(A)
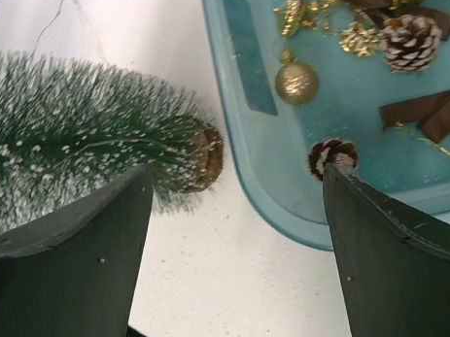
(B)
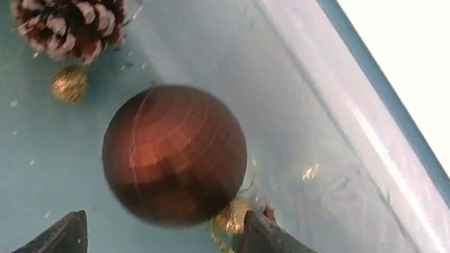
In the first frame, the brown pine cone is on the right.
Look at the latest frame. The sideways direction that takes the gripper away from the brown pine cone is right.
